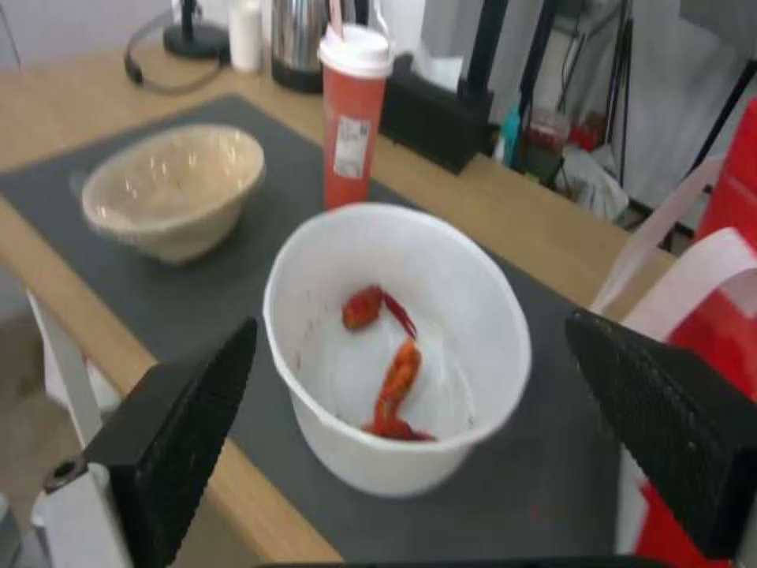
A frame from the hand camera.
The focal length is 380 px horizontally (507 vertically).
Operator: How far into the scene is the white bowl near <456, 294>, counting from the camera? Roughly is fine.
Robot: 433 mm
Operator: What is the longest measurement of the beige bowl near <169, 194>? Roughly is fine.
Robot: 207 mm
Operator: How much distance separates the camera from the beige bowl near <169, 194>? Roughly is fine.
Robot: 497 mm
